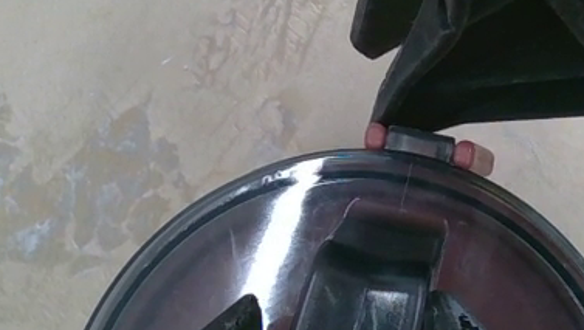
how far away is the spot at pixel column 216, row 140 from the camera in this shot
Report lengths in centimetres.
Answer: Roughly 38.1 centimetres.
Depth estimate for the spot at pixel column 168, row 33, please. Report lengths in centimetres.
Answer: The depth is 40.5 centimetres.
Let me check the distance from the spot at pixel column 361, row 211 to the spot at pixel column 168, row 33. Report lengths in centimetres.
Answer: My estimate is 26.7 centimetres.
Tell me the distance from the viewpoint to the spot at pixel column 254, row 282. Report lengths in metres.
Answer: It's roughly 0.173 metres from the lens.
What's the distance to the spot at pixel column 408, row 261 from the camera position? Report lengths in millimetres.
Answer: Somewhere near 147 millimetres.
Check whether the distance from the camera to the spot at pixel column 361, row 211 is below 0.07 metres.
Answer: No
